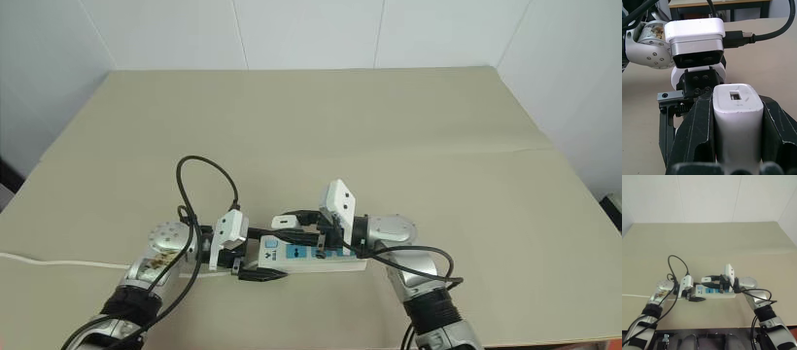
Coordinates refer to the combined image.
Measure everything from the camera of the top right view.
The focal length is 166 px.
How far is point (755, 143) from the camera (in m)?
0.073
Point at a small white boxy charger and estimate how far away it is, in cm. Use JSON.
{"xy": [738, 113], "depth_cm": 6.8}
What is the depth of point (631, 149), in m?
0.176
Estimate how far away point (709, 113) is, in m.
0.069
